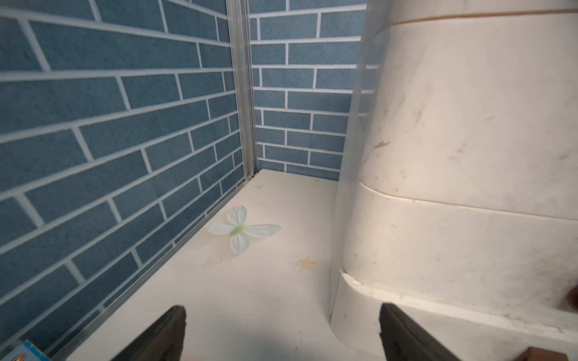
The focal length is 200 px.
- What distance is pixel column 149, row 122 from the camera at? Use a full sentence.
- The photo places pixel column 149, row 122 at a depth of 0.29 m.
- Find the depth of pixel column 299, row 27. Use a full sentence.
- Judging by eye, pixel column 299, row 27 is 0.40 m from the camera.
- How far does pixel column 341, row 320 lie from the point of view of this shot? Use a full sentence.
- The distance between the lens and pixel column 341, row 320 is 0.19 m.
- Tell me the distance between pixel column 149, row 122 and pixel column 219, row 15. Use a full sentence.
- The direct distance between pixel column 149, row 122 and pixel column 219, row 15 works out to 0.25 m.
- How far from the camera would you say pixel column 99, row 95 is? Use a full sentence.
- Relative to the camera, pixel column 99, row 95 sits at a depth of 0.23 m.
